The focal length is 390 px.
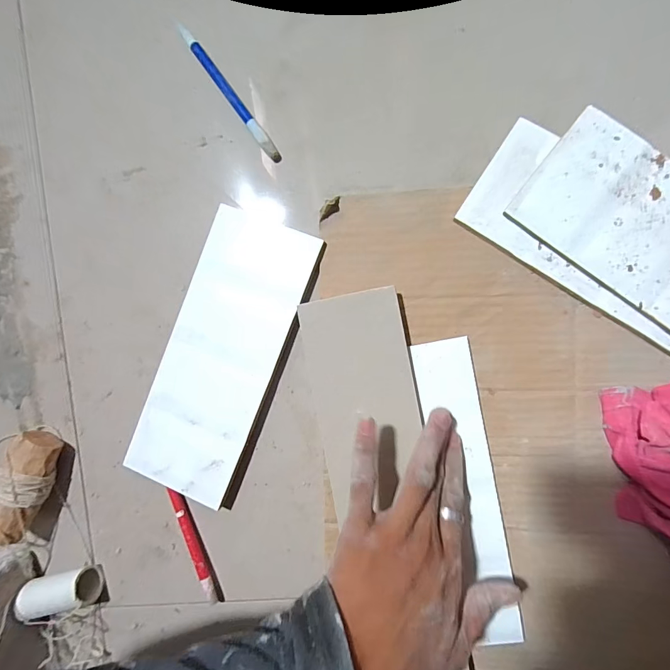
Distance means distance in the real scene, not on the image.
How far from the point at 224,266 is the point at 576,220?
0.285 m

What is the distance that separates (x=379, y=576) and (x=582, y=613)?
0.212m

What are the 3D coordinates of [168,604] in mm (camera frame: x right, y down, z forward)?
(-156, 253, 363)

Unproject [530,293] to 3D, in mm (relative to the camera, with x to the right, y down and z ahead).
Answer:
(159, -33, 314)

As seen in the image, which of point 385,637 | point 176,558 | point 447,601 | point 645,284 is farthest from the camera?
point 176,558

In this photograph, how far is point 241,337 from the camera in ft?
1.102

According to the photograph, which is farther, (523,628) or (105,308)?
(105,308)

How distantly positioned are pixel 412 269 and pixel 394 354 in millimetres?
74

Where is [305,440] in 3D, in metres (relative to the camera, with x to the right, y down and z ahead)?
(-0.027, 0.095, 0.345)

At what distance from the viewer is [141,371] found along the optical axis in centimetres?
35.9

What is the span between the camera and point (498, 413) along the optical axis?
320 mm

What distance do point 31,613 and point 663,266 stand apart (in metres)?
0.612

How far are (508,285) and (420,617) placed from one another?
0.798ft

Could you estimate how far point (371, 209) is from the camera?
32.9 cm

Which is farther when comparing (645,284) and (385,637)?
(645,284)

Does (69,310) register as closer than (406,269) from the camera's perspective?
No

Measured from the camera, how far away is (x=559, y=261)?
0.998 feet

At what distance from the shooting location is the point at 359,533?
0.822ft

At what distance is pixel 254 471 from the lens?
0.352 m

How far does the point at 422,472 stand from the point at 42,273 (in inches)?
15.30

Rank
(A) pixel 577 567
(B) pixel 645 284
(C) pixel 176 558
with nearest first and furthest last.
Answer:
(B) pixel 645 284 < (A) pixel 577 567 < (C) pixel 176 558

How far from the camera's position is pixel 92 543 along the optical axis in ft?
1.226

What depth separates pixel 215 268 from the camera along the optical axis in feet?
1.113
